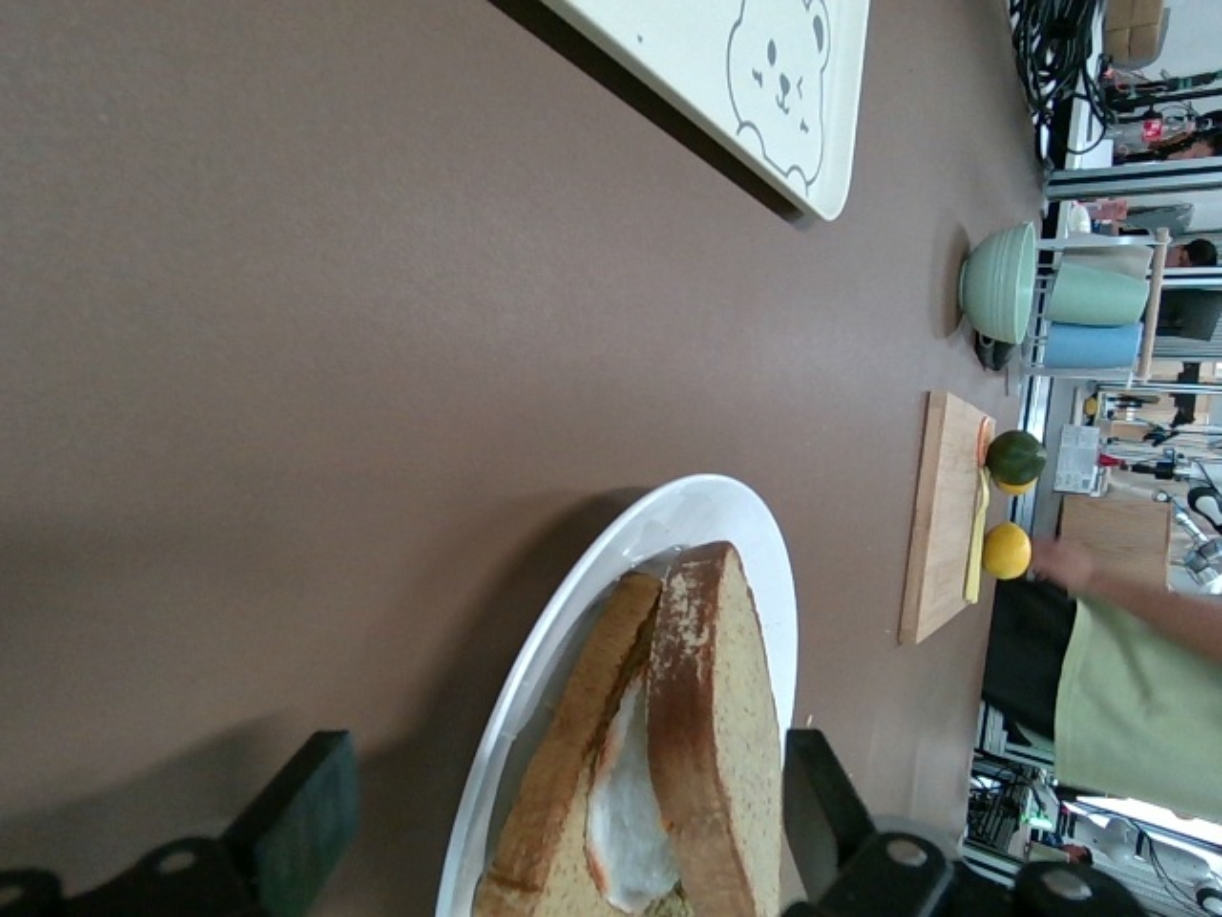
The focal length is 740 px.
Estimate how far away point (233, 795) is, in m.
0.157
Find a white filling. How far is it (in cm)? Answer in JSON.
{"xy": [625, 835], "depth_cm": 22.2}
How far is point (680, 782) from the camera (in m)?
0.187
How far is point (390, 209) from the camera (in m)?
0.174
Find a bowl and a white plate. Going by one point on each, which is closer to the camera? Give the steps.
Bowl: pixel (999, 268), depth: about 71.8 cm
White plate: pixel (701, 507), depth: about 26.4 cm
Compare the depths: 26.4 < 71.8
Closer: white plate
